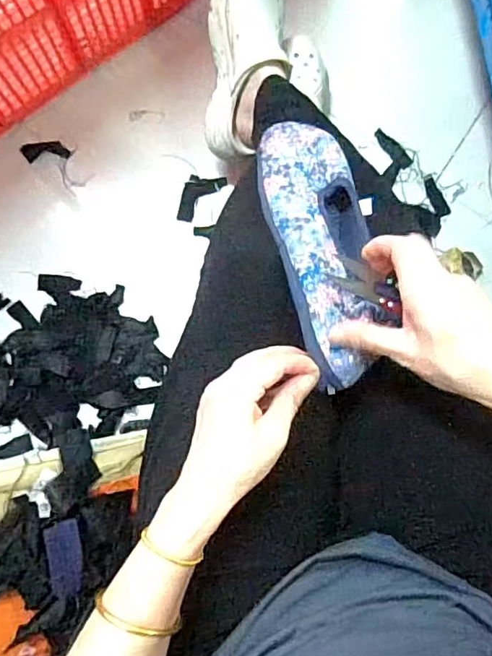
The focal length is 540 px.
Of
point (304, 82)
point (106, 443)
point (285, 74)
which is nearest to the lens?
point (106, 443)

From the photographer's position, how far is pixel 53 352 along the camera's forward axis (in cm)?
82.6

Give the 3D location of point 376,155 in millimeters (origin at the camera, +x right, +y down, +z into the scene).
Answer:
(226, -297, 915)

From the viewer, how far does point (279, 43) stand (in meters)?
0.758

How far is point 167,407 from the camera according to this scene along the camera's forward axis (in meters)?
0.512

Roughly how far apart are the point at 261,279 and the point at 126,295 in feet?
1.255

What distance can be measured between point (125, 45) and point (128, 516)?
77.3 centimetres

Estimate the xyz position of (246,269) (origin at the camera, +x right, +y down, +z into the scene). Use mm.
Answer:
(1, -58, 530)

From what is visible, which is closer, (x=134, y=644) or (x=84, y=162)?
(x=134, y=644)

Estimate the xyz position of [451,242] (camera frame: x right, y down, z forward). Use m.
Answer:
(0.348, -0.145, 0.888)

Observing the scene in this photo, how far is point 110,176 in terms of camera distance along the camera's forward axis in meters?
0.891

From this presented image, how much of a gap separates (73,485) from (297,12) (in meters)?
1.021

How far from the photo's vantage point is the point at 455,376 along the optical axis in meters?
0.346

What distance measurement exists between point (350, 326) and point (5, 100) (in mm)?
721

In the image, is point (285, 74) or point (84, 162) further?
point (84, 162)

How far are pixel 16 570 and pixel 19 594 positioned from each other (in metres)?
0.020

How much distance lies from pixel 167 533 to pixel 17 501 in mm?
148

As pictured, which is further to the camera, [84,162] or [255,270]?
[84,162]

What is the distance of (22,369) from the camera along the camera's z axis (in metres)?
0.820

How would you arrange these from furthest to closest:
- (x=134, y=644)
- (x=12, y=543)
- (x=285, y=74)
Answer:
(x=285, y=74) > (x=12, y=543) > (x=134, y=644)

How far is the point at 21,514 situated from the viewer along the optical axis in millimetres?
445

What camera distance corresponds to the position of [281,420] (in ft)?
1.280

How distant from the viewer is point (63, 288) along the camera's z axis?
2.794 ft
